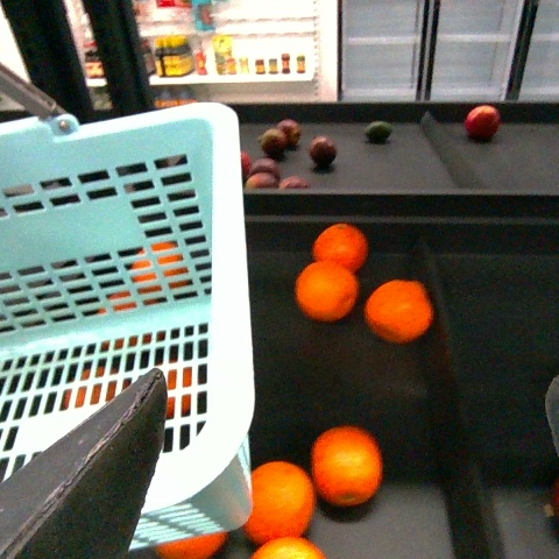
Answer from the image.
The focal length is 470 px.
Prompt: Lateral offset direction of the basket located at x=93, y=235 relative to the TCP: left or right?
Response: Left

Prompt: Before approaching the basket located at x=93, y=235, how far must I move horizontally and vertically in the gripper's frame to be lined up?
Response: Left 7.9in / down 3.6in

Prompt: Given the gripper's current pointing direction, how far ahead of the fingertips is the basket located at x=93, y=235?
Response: 11.2in

